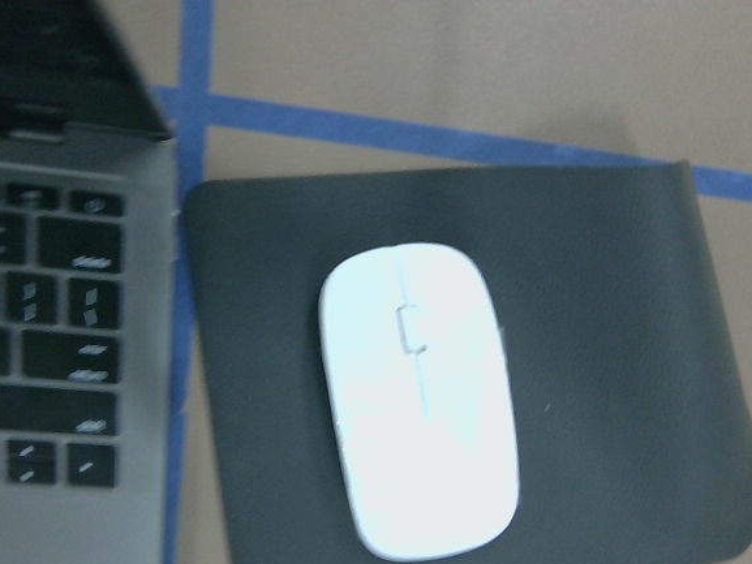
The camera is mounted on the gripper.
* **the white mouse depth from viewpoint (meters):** 0.198
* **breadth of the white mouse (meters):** 0.060
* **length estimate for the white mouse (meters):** 0.110
